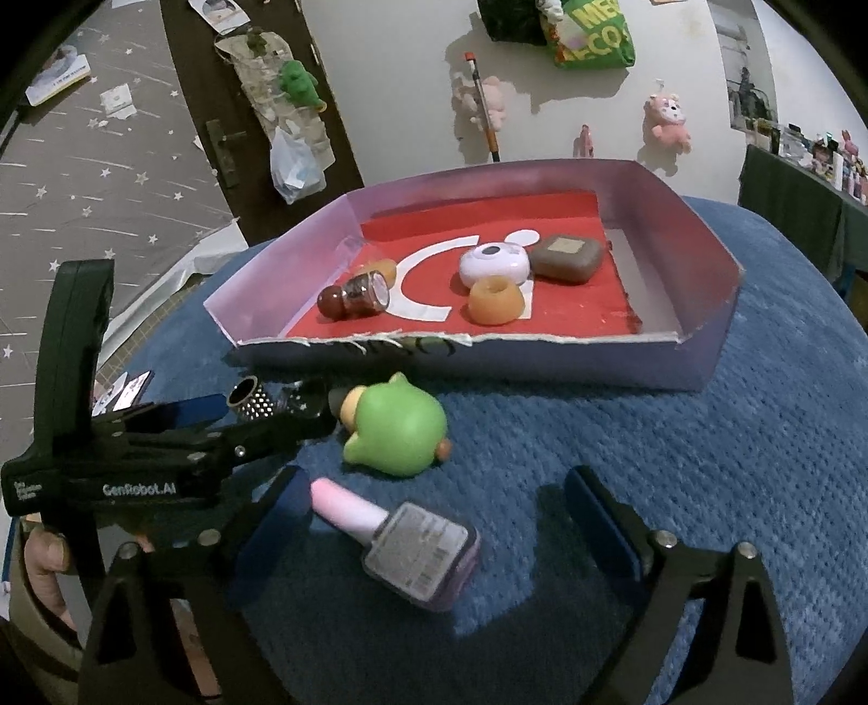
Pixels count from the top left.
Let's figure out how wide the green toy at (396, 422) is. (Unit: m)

approx. 0.041 metres

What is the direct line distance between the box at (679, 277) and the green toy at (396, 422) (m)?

approx. 0.184 metres

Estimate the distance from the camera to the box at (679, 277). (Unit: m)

approx. 0.157 metres

